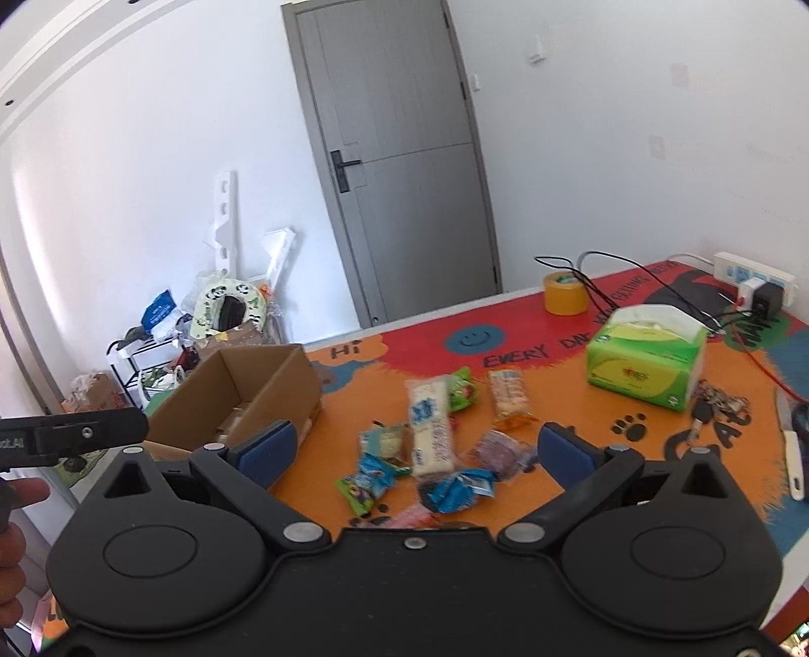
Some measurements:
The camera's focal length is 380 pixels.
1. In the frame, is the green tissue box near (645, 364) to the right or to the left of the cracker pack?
right
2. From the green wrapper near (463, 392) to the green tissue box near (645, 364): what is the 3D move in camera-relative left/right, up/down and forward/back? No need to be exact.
right by 0.19 m; up by 0.04 m; back by 0.09 m
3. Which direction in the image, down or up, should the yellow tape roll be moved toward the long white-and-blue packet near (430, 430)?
down
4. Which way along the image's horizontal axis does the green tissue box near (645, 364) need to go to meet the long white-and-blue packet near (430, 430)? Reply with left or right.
left
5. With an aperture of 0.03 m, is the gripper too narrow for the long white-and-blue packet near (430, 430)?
yes
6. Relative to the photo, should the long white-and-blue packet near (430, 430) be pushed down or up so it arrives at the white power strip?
up
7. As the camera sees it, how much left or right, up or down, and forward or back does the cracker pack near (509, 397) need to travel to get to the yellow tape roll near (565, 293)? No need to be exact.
right by 0.14 m; up by 0.14 m; forward by 0.17 m
